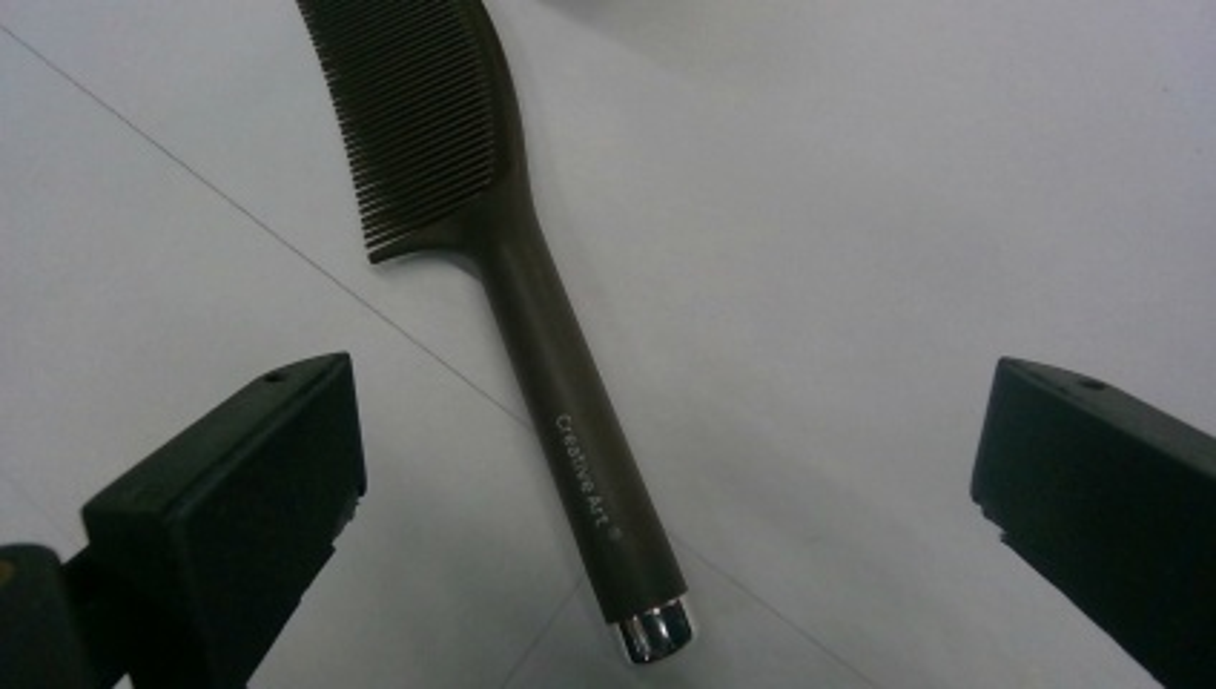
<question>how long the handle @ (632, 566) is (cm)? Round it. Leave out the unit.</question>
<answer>10</answer>
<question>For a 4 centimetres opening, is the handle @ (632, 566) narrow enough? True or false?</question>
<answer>True</answer>
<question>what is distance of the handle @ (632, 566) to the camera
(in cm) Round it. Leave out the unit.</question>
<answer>13</answer>
